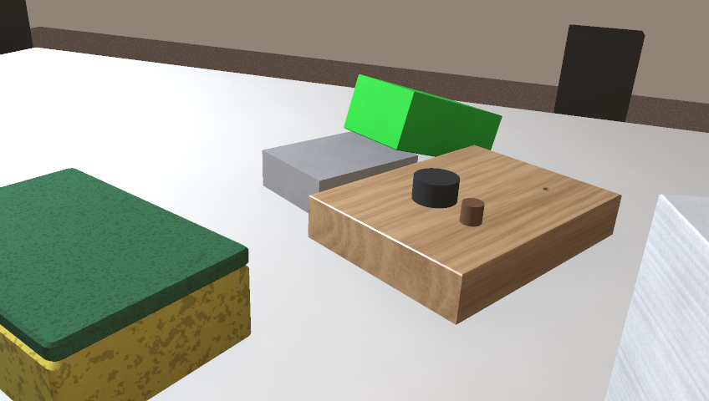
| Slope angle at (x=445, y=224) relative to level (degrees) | 0 |
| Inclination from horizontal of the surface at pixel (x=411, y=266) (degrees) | 90 |
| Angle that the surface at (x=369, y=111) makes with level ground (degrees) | 72 |
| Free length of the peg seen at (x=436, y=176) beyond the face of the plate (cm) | 1.1 |
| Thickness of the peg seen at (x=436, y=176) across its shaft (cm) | 2.0 |
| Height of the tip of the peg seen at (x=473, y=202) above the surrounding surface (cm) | 0.9 |
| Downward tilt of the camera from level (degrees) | 24 |
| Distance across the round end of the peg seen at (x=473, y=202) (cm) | 0.9 |
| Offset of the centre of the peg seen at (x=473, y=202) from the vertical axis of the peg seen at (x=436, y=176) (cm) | 2.5 |
